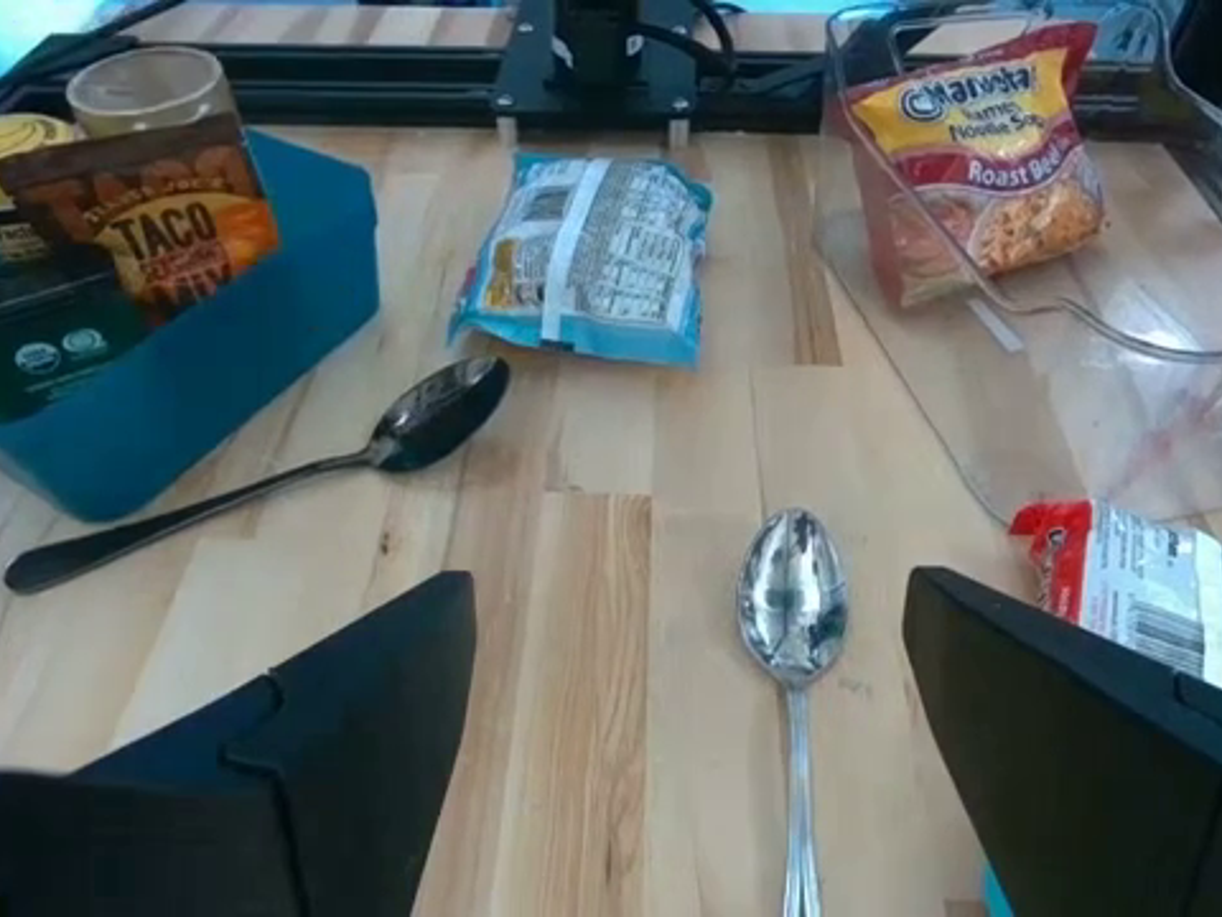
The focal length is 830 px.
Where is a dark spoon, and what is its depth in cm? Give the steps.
Position in the image: (245, 497)
Edges: (37, 592), (507, 384)
Size in pixels = sqrt((507 - 37)^2 + (592 - 384)^2) = 514 px
True size ≈ 19.2 cm
Depth = focal length * true size / size in pixels = 830 * 19.2 / 514 = 31.0 cm
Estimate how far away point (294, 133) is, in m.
0.530
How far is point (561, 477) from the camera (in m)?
0.342
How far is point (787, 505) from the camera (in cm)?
33.2
